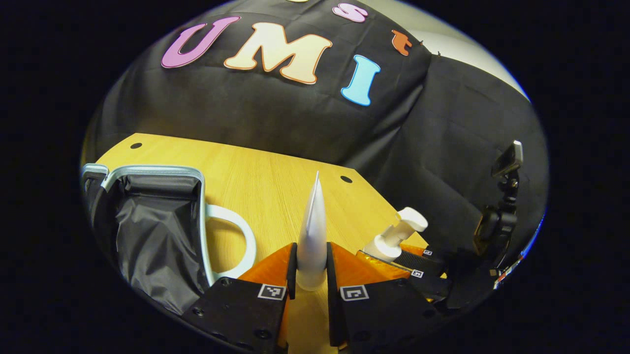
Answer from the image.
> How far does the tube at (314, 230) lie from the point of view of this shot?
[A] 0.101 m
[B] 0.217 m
[A] 0.101 m
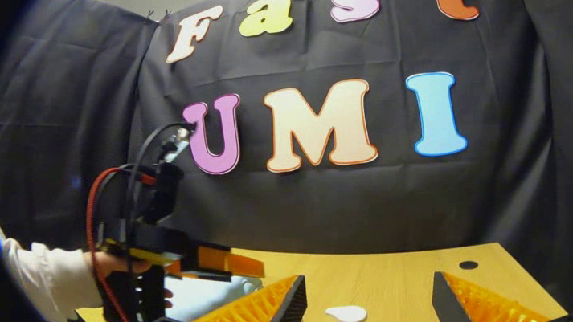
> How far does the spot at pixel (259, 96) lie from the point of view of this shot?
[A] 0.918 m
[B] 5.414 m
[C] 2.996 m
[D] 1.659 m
[A] 0.918 m
